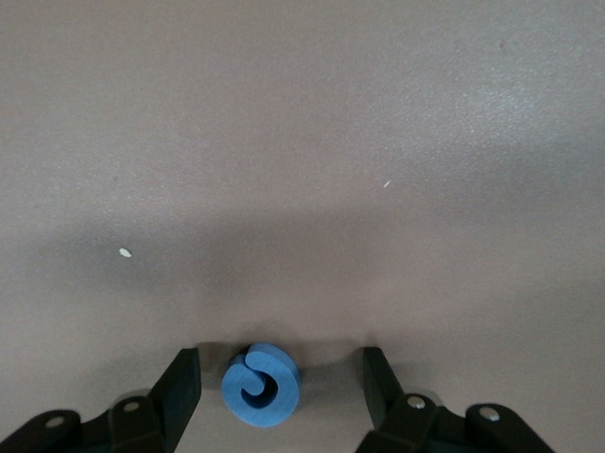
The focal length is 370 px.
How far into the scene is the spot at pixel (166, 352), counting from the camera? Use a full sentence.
In this image, the depth of the spot at pixel (166, 352) is roughly 159 millimetres.
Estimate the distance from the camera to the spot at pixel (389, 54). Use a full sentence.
The spot at pixel (389, 54) has a depth from the camera of 135 millimetres.
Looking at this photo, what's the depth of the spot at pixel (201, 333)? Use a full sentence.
The camera sees the spot at pixel (201, 333) at a depth of 156 millimetres.
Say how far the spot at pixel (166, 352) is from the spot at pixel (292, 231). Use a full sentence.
The straight-line distance between the spot at pixel (166, 352) and the spot at pixel (292, 231) is 78 millimetres.
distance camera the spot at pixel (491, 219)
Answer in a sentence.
The camera's distance to the spot at pixel (491, 219) comes out to 139 millimetres.
